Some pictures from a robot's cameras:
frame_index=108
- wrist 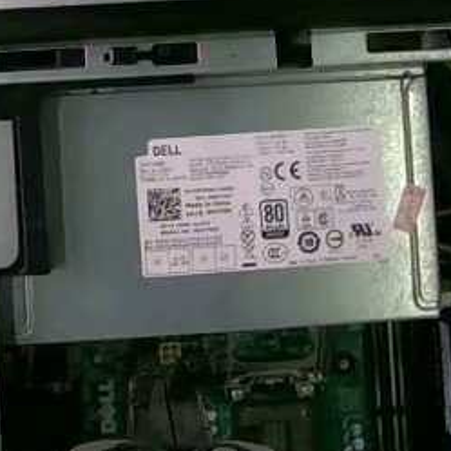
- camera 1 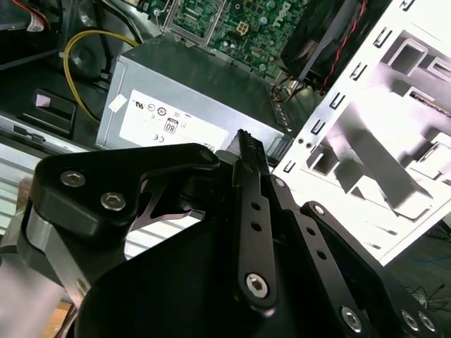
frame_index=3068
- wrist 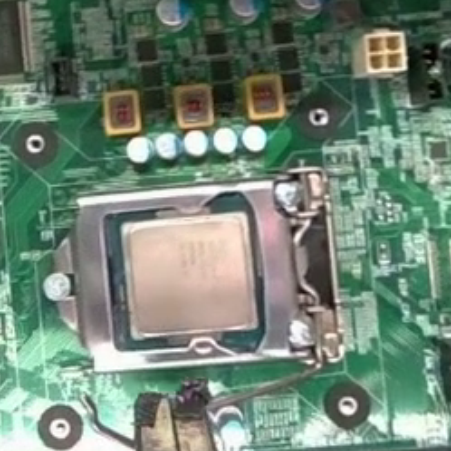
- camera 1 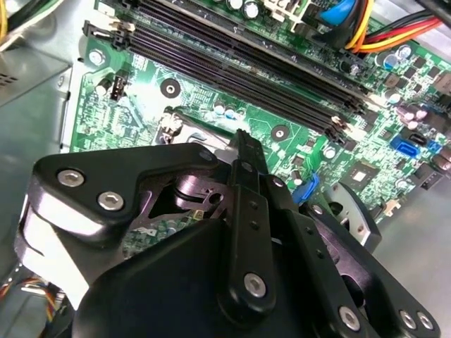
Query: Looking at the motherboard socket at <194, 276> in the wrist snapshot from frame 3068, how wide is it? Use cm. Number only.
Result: 4.6
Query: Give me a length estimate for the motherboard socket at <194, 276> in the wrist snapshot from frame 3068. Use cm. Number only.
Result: 6.8
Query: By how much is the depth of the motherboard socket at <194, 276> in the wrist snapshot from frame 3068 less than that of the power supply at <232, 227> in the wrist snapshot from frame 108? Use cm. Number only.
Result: 4.0
